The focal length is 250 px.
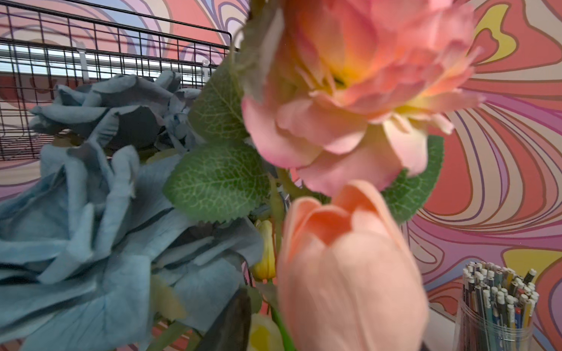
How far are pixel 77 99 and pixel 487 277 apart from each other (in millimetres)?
456

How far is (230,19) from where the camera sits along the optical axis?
42.1cm

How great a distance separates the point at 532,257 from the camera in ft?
1.406

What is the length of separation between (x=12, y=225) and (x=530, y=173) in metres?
0.621

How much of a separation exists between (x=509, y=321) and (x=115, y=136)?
0.439 meters

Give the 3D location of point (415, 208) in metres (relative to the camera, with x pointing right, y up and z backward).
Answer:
(0.049, -0.011, -0.087)

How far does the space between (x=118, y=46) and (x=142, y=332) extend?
0.368 metres

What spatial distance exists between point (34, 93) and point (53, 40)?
0.219 ft

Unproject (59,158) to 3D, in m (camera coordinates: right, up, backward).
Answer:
(-0.090, 0.007, -0.115)

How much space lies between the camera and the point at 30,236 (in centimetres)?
9.3

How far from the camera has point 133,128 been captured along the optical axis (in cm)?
13.2

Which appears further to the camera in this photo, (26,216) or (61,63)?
(61,63)

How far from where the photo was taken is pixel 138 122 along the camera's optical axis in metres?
0.132

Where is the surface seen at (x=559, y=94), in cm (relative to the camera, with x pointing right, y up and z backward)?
(45.6, 12.4, -35.9)

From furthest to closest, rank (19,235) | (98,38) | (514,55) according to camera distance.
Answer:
1. (514,55)
2. (98,38)
3. (19,235)

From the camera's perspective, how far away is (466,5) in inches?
17.61

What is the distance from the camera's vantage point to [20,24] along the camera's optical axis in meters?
0.304

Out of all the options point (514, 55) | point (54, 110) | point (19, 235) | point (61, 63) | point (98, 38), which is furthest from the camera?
point (514, 55)

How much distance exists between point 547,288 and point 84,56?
2.542 feet

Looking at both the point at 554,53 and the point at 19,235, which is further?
the point at 554,53

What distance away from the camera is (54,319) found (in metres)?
0.091

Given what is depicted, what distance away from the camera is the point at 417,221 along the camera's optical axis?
612 mm

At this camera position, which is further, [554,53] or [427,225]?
[427,225]
